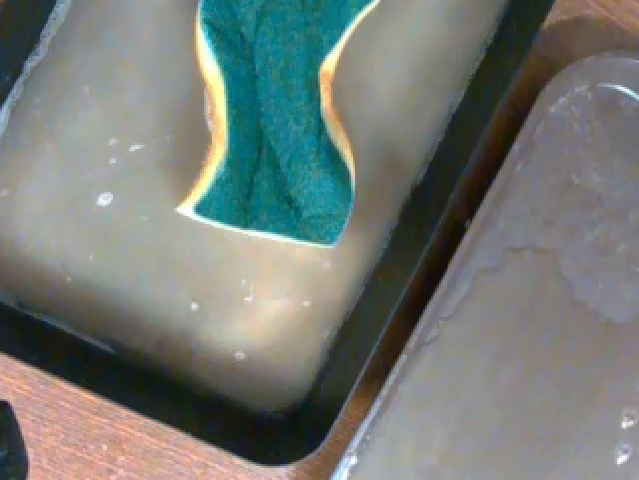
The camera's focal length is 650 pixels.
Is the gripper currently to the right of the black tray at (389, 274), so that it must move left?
No
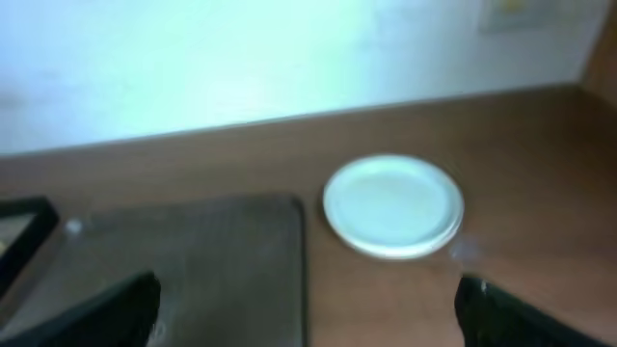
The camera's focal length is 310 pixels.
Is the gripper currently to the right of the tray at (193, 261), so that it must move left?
Yes
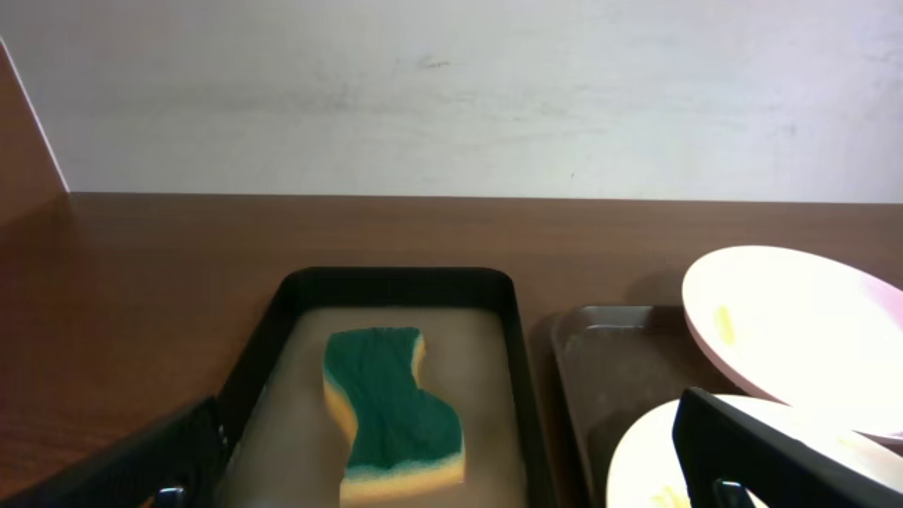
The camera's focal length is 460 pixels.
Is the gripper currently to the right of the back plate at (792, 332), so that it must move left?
No
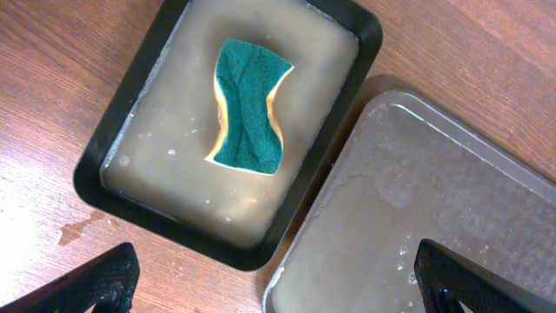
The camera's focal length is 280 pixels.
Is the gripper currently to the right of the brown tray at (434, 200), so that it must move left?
No
